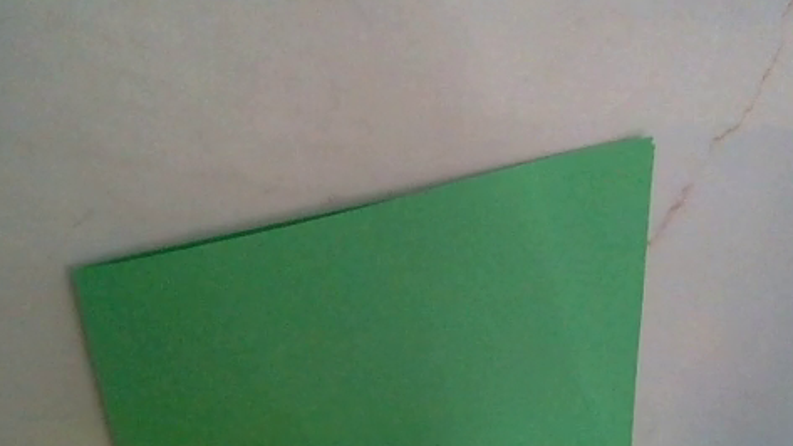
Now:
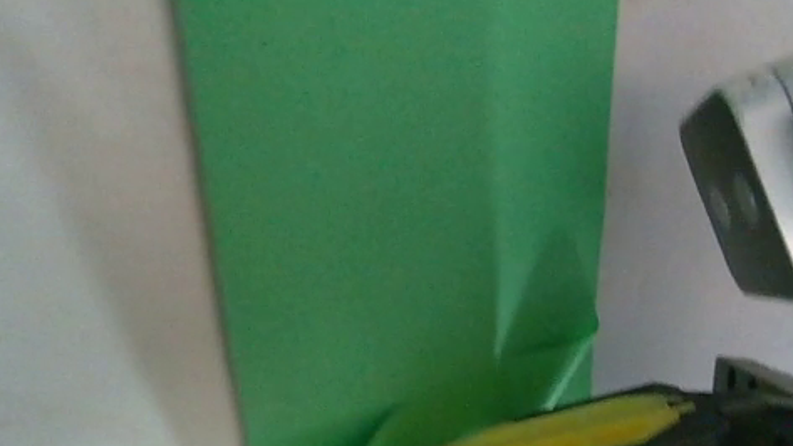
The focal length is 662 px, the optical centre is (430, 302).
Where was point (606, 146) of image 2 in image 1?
[624, 400]
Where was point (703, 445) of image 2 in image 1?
out of view
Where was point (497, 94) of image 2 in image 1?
[504, 403]
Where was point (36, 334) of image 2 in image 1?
out of view
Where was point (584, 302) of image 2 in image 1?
out of view
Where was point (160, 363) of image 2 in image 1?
out of view
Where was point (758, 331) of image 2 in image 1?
out of view
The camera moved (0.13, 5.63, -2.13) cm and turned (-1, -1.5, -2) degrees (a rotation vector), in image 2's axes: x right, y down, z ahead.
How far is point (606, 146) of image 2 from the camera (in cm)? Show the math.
In image 1: (624, 400)
Lens distortion: small
Without the rotation = (624, 400) rotated by (1, 1.5, 2) degrees = (639, 396)
Shift in y = 396 - 146 = 250 px
Pixels from centre = 396 - 302 = 94 px
Depth = (focal length * move down - pixels from centre * move ahead) / shift = (662 * 5.63 - 94 * (-2.13)) / 250 = (3727.06 - (-200.22)) / 250 = 3927.28 / 250 = 15.7 cm
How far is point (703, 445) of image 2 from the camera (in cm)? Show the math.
In image 1: out of view, so can't triangulate
Depth by eye: about 10.7 cm
